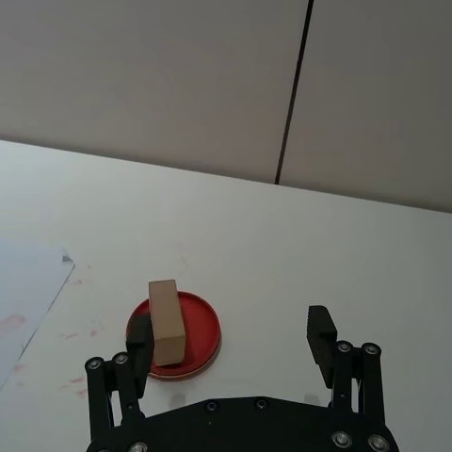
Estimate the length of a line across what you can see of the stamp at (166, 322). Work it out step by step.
True span ≈ 5.3 cm
Endpoints: (164, 281), (170, 364)
Apparent span = √((170 − 164)² + (364 − 281)²) = 83 px
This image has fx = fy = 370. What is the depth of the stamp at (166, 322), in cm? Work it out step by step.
Depth = focal length × true span ÷ apparent span = 370 × 5.3 ÷ 83 = 23.6 cm
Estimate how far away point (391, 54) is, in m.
0.310
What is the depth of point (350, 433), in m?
0.098
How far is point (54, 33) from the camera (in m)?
0.364
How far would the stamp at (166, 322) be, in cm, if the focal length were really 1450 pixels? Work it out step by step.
Depth = focal length × true span ÷ apparent span = 1450 × 5.3 ÷ 83 = 92.6 cm
